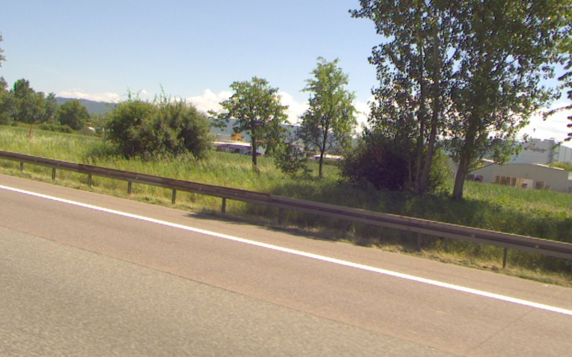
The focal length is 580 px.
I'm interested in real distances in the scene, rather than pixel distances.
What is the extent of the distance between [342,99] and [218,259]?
13968 millimetres

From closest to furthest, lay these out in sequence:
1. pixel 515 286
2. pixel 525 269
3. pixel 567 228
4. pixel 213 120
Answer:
pixel 515 286 < pixel 525 269 < pixel 567 228 < pixel 213 120

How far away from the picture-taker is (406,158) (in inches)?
760

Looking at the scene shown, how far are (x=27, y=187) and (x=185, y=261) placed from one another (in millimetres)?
11329

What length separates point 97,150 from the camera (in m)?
27.7

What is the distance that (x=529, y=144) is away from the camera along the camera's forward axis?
17.8 m

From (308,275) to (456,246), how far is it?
23.4 ft

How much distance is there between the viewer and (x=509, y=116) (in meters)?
18.4

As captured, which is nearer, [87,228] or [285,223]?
[87,228]

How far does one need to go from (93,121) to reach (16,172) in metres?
3.72

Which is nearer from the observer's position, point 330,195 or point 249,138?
point 330,195

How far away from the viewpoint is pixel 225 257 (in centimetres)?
958

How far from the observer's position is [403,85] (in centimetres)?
1980

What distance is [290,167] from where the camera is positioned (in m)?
22.8

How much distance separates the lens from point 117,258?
826 centimetres

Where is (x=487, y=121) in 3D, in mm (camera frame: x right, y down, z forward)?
(6077, -1662, 17087)

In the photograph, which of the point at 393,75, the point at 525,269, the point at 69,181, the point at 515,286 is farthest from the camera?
the point at 69,181

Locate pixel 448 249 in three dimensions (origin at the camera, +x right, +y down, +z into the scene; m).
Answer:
(4.20, 1.75, 14.76)

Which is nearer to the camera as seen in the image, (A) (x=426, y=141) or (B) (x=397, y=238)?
(B) (x=397, y=238)

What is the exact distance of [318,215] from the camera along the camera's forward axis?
1457cm

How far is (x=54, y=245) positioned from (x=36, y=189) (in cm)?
963

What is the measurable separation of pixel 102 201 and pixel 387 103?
9727mm

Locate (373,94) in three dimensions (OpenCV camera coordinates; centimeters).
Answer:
(304, -278, 1988)
